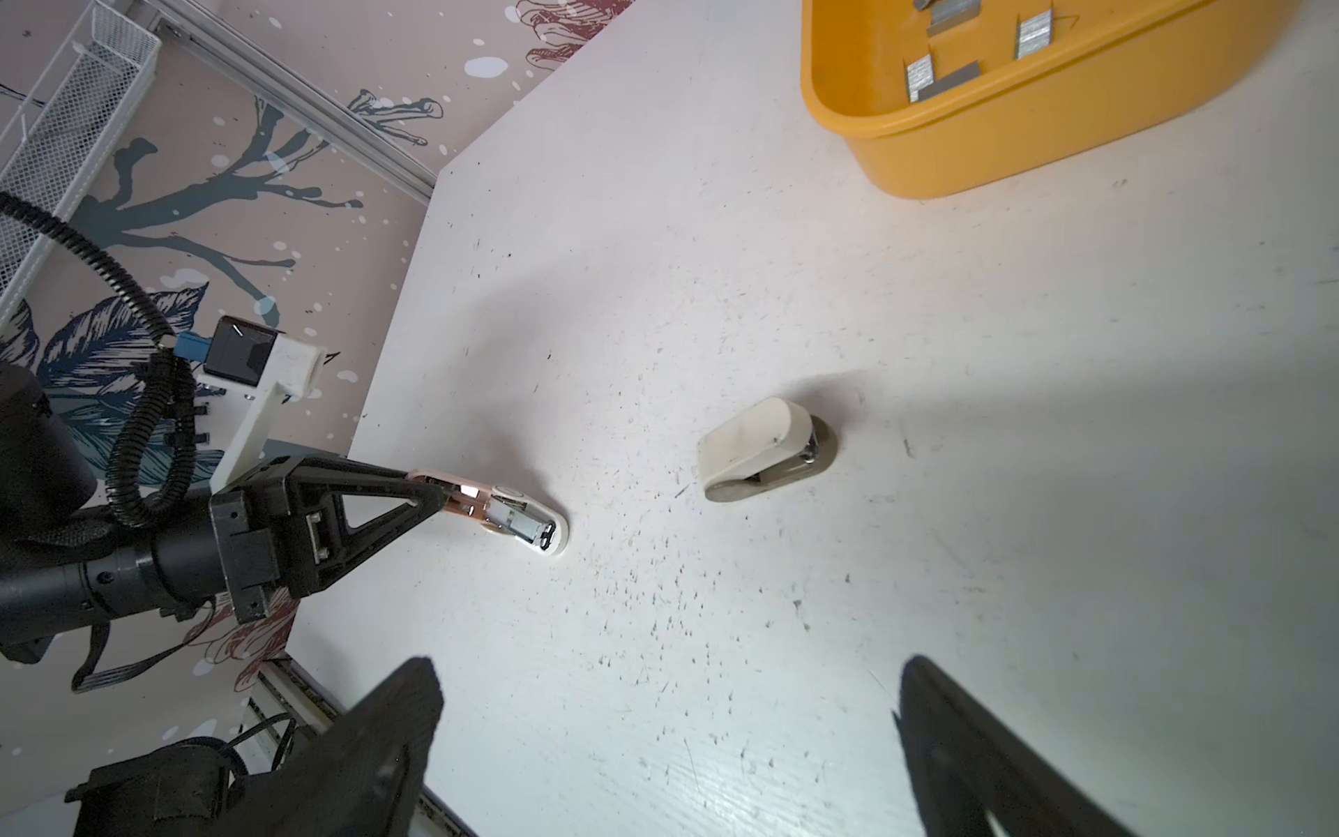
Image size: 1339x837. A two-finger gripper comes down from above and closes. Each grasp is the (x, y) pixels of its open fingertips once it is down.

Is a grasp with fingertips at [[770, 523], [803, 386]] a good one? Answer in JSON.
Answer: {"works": true}

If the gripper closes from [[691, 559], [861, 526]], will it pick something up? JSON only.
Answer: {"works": false, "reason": "misses"}

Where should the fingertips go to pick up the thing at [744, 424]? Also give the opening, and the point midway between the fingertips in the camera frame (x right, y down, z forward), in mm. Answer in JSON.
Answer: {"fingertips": [[752, 390], [781, 531]], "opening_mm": 70, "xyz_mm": [48, 21, 230]}

